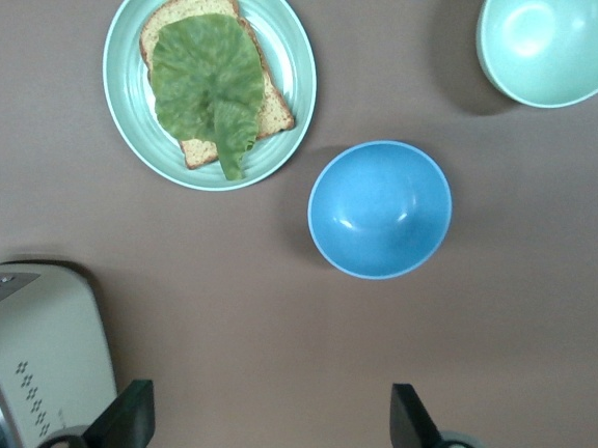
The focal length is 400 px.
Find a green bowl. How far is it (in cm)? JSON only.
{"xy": [547, 52], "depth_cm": 37.4}
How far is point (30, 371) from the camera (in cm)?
34.5
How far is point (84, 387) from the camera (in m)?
0.42
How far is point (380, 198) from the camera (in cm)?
42.9
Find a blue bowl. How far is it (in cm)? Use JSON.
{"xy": [381, 197], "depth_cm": 42.8}
